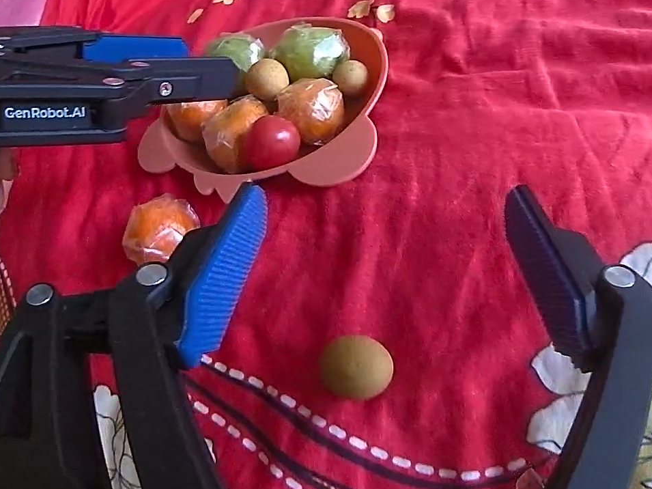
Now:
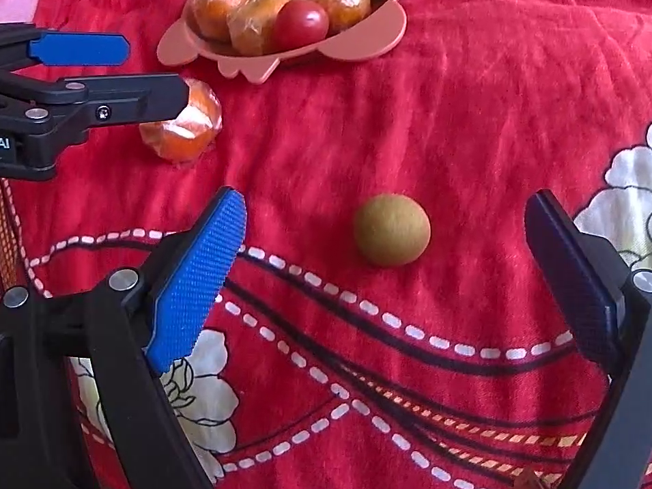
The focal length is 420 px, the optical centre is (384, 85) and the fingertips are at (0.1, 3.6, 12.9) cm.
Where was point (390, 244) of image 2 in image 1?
[354, 382]
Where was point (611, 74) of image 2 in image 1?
[586, 204]
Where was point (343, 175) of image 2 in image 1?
[312, 308]
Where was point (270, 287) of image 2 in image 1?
[251, 404]
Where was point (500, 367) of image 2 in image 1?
[456, 485]
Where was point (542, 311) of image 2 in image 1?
[495, 441]
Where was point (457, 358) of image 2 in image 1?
[417, 476]
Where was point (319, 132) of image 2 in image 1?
[291, 260]
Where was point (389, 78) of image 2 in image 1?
[358, 206]
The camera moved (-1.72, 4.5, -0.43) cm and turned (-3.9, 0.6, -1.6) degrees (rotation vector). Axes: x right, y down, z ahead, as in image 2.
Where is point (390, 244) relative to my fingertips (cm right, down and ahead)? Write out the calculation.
In image 1: (354, 382)
Lens distortion: too large to triangulate
Depth by eye: about 13.3 cm
Right of the camera: about 0.2 cm
Down from the camera: about 5.3 cm
Offset = (right, down, depth) - fingertips = (0.2, 5.3, 13.3) - (0.1, 3.6, 12.9) = (0.1, 1.7, 0.4) cm
Between the fingers? maybe
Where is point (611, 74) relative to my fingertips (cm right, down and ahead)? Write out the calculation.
In image 1: (586, 204)
Lens distortion: too large to triangulate
Depth by eye: about 16.2 cm
Right of the camera: about 9.8 cm
Down from the camera: about -0.5 cm
Offset = (right, down, depth) - fingertips = (9.8, -0.5, 16.2) - (0.1, 3.6, 12.9) = (9.7, -4.1, 3.3) cm
Between the fingers? no
